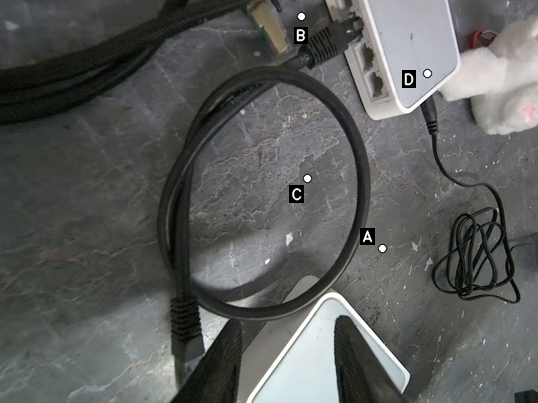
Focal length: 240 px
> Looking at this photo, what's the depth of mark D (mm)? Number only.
132
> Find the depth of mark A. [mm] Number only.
167
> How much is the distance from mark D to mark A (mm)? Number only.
107
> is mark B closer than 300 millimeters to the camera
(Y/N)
Y
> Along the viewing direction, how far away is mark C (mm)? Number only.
137
